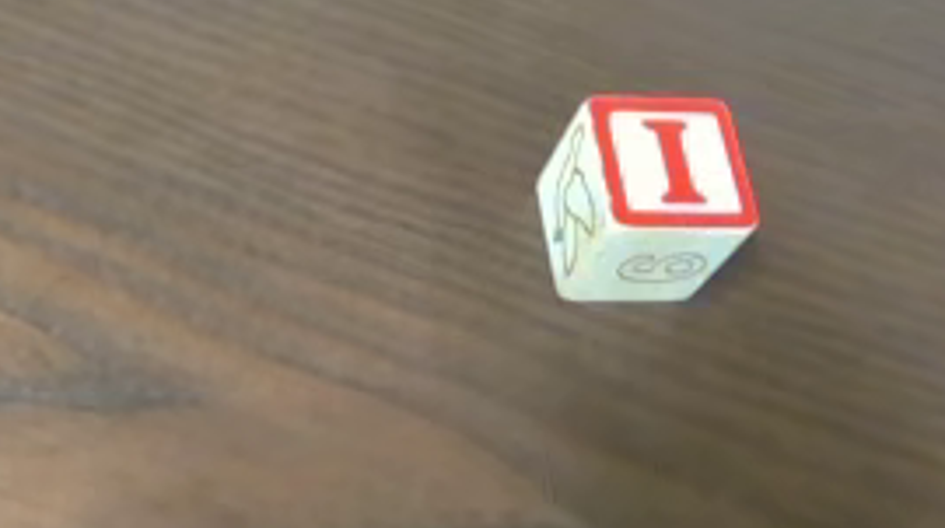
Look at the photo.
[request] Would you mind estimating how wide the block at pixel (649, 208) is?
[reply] 4.2 cm
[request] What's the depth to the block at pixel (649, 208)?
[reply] 20.9 cm
